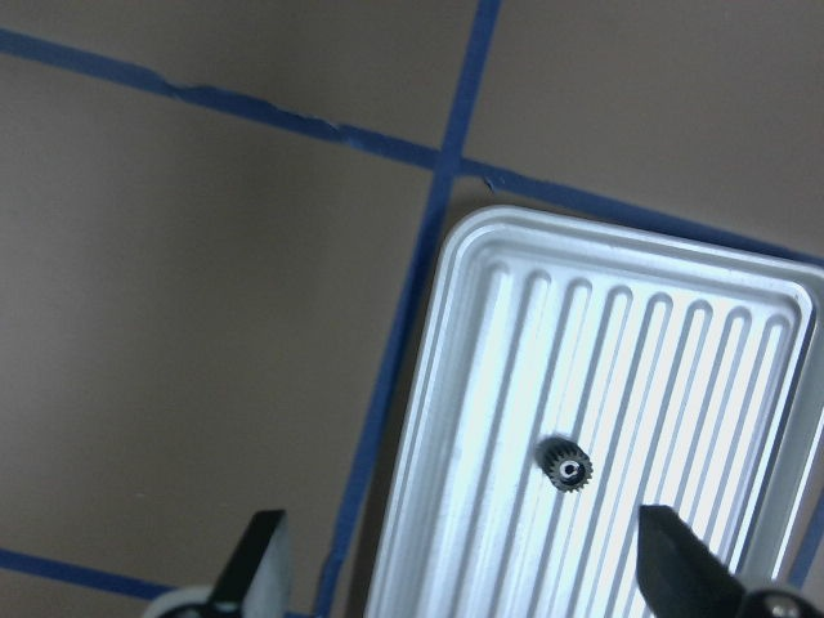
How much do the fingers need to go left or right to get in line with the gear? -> 2.5 inches to the right
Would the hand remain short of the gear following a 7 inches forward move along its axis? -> No
